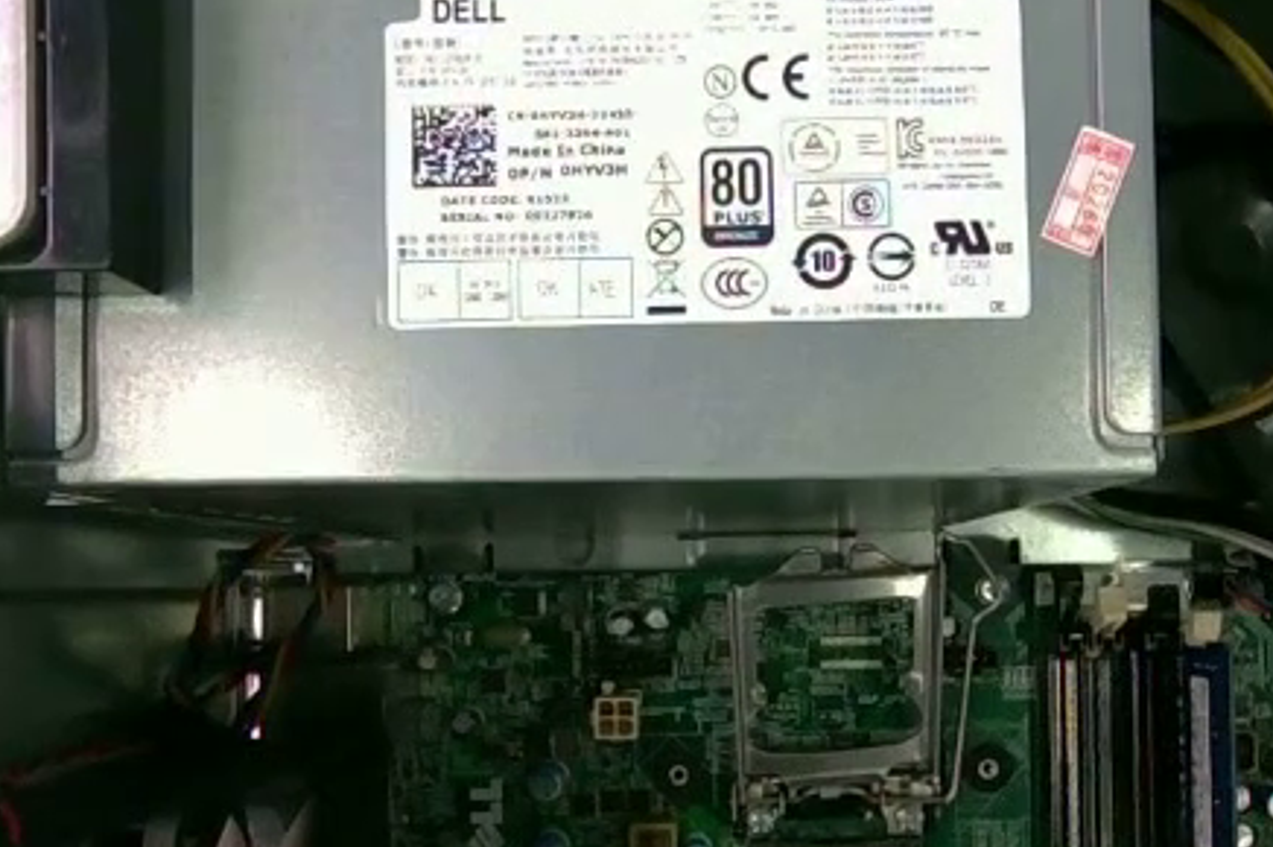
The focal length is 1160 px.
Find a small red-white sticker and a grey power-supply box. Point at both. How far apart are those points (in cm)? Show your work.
Small red-white sticker: at (1099, 159), depth ≈ 14.1 cm
Grey power-supply box: at (637, 194), depth ≈ 13.9 cm
Offset across the image ≈ 5.7 cm
Depth offset = 14.1 − 13.9 = 0.2 cm
Straight-line distance = √(offset across the image² + depth offset²) = √(5.7² + 0.2²) = 5.7 cm
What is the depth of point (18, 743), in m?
0.157
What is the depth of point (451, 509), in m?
0.195
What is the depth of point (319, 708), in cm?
24.4
